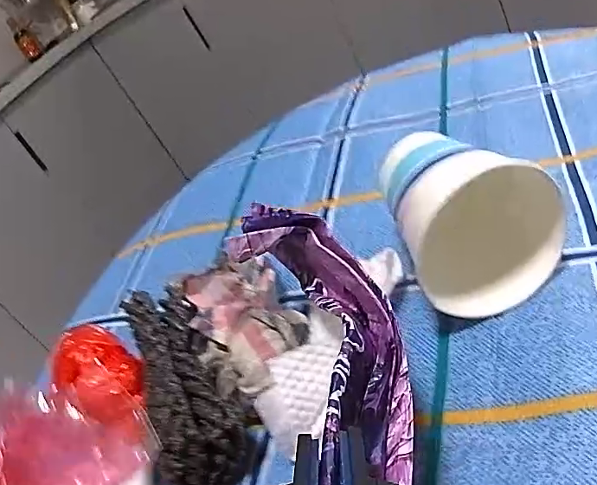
Using depth, how far is the point at (395, 389) from the point at (545, 52)?
Options: 9 centimeters | 65 centimeters | 17 centimeters | 33 centimeters
33 centimeters

Using depth, how far is the point at (8, 407) from the point at (414, 218)?
Options: 17 centimeters | 10 centimeters
17 centimeters

Using depth, how far is the point at (322, 102) from the point at (257, 436)?
Options: 7 centimeters | 11 centimeters | 19 centimeters | 32 centimeters
32 centimeters

Depth estimate for the point at (414, 218), please.
Options: 9 centimeters | 22 centimeters | 33 centimeters | 14 centimeters
22 centimeters

